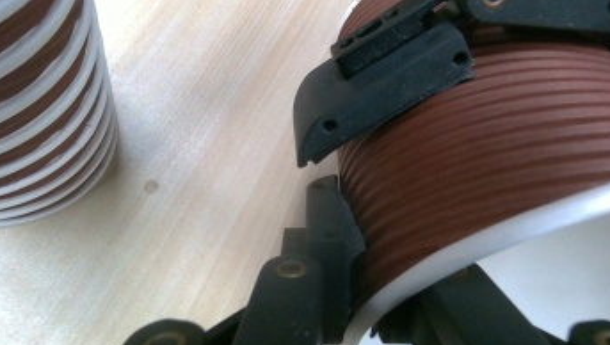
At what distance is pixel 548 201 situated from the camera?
2.43 inches

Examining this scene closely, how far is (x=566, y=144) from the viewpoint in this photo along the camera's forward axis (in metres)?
0.07

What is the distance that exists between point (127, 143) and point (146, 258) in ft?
0.18

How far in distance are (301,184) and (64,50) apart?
0.13 meters

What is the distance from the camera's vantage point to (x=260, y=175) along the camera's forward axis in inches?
7.86

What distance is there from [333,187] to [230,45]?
0.14 metres

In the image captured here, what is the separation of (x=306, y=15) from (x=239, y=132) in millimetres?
92

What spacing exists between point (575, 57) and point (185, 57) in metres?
0.18

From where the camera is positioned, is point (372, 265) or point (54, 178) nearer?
point (372, 265)

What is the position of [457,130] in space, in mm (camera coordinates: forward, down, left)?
(76, -8, -30)

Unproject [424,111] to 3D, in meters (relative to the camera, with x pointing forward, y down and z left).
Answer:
(0.082, -0.013, -0.025)

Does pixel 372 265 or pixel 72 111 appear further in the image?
pixel 72 111

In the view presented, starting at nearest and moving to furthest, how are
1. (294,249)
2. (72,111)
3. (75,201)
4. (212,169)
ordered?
(294,249)
(72,111)
(75,201)
(212,169)

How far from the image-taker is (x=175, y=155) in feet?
0.61

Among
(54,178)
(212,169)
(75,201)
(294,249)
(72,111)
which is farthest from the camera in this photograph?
(212,169)

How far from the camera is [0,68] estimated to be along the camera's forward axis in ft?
0.25

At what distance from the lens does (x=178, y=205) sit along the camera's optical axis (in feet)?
0.60

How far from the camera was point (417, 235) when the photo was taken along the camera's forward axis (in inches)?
2.87

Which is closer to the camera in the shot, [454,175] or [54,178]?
[454,175]

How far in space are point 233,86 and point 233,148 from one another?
0.04 m

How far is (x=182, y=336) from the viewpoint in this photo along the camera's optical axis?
2.37 inches

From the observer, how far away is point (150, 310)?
0.17m

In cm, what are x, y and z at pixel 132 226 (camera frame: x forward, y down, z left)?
(17.2, 2.4, 7.7)
